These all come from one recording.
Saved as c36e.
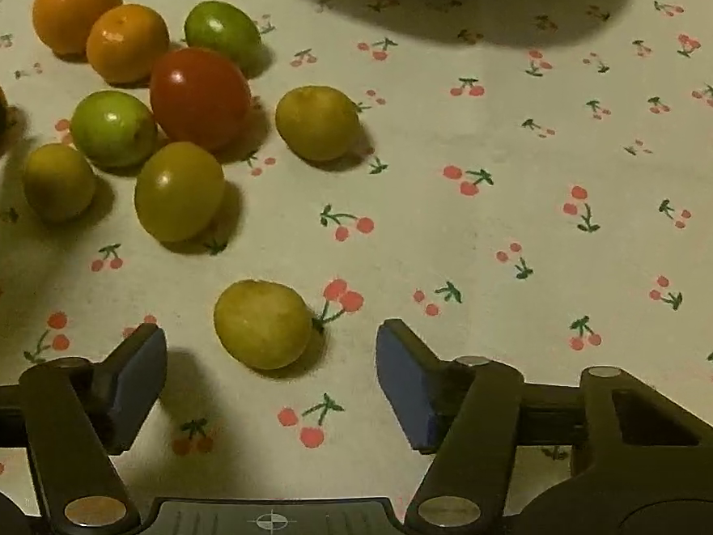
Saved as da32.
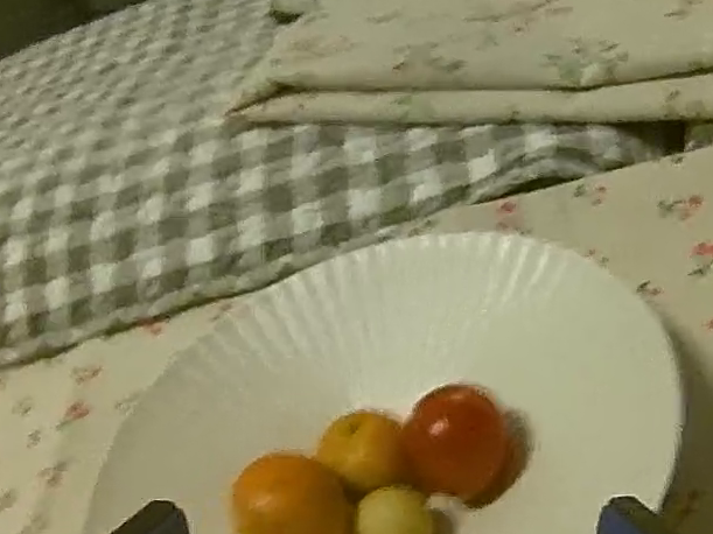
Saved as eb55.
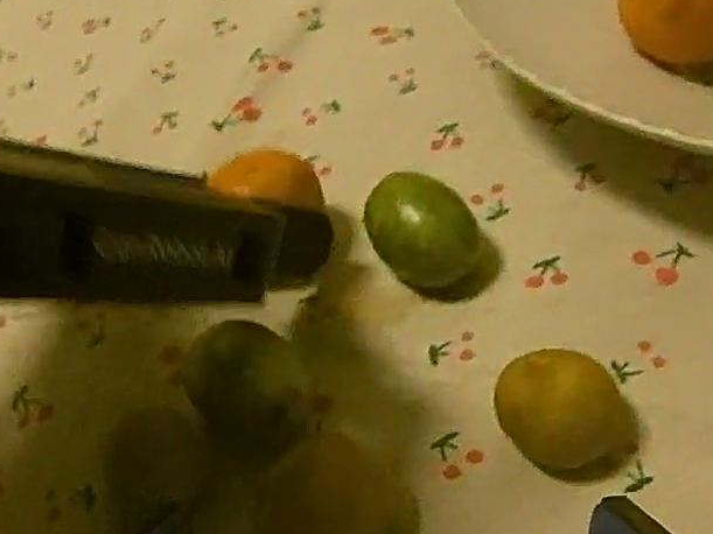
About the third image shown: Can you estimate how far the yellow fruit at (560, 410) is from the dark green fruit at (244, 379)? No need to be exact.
72 mm

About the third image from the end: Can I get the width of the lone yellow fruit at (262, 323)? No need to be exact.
25 mm

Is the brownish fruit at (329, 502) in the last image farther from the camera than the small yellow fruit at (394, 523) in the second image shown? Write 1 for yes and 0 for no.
0

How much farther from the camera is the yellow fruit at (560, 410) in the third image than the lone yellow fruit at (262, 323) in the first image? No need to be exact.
26 mm

